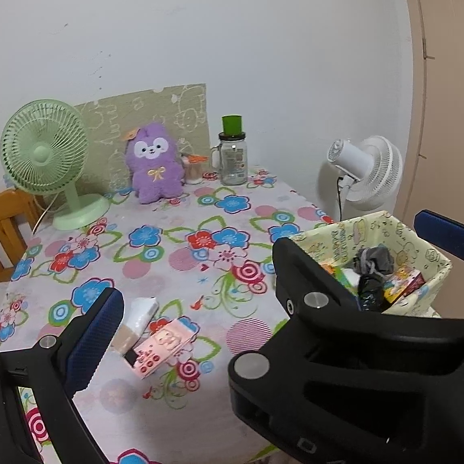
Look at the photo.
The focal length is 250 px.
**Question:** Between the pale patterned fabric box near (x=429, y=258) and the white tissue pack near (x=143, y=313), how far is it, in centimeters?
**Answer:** 40.1 centimeters.

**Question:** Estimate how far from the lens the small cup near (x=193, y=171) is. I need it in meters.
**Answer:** 0.680 meters.

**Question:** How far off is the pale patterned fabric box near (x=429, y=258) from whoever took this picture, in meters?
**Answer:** 0.245 meters.

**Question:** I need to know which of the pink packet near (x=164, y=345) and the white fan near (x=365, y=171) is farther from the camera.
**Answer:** The white fan.

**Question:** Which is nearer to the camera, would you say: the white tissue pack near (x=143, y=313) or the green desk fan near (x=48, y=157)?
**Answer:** The white tissue pack.

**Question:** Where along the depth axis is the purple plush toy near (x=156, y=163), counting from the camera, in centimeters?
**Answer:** 59.8 centimeters.

